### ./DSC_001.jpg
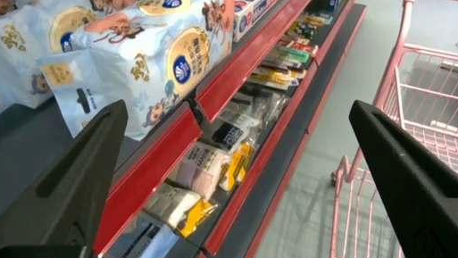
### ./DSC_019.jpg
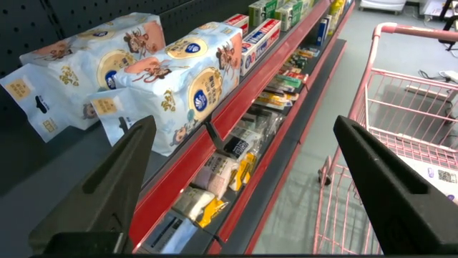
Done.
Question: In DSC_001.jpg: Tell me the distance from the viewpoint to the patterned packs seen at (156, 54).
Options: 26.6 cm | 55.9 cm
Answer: 26.6 cm

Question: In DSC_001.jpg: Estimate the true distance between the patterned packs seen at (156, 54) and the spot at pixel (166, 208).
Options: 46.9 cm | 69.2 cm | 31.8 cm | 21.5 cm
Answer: 46.9 cm

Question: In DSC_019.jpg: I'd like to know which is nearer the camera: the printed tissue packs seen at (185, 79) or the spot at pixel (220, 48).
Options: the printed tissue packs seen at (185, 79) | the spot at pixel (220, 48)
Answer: the printed tissue packs seen at (185, 79)

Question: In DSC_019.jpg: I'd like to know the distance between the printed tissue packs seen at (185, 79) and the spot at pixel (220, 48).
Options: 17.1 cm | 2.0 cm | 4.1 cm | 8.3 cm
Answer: 8.3 cm

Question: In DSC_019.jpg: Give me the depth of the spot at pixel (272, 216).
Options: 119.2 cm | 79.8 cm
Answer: 119.2 cm

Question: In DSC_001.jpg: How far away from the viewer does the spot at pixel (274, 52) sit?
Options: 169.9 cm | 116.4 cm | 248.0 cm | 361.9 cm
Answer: 116.4 cm

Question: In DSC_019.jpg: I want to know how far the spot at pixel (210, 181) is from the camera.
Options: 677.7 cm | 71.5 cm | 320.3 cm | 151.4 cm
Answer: 71.5 cm

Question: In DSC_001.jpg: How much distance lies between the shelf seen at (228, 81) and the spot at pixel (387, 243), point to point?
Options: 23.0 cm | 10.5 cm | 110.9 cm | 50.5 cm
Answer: 110.9 cm

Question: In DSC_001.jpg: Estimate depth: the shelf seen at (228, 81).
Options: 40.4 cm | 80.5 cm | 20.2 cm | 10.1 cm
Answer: 40.4 cm

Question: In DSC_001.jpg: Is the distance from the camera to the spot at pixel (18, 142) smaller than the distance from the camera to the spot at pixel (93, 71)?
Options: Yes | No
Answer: No

